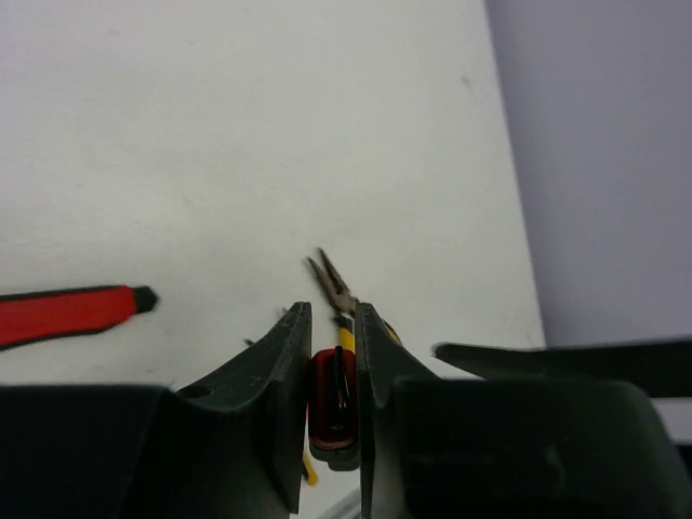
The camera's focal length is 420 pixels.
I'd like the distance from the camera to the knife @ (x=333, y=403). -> 11.5 centimetres
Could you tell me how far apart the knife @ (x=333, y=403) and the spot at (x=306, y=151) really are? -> 34.5 centimetres
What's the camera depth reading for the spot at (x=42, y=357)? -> 26.9 centimetres
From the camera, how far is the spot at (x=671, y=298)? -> 61.3 centimetres
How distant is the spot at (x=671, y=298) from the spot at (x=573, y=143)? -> 27.6 centimetres
